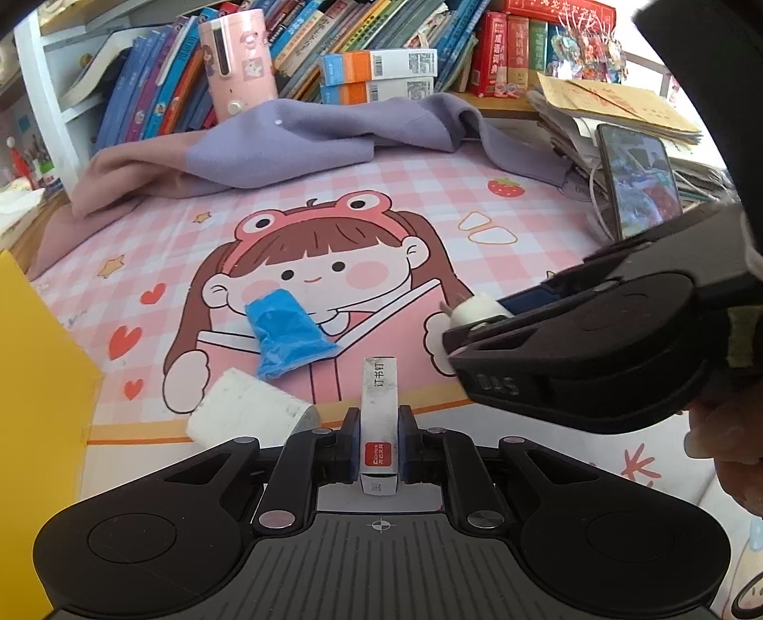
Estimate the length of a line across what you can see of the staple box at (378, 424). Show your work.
Physical span ≈ 5.8 cm
Endpoints: (378, 495), (379, 357)
Span in the image = √((379 - 378)² + (495 - 357)²) = 138 px
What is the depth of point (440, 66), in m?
0.409
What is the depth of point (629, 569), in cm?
3.8
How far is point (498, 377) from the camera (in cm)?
9.4
